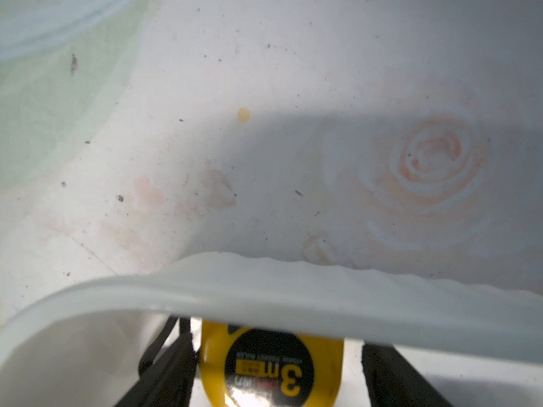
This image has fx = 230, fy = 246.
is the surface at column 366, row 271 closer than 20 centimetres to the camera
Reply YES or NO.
YES.
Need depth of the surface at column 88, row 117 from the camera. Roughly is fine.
11 centimetres.
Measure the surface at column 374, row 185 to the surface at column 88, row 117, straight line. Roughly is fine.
14 centimetres.
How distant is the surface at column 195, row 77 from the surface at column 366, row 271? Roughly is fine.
12 centimetres.
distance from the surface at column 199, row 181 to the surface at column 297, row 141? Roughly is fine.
5 centimetres.
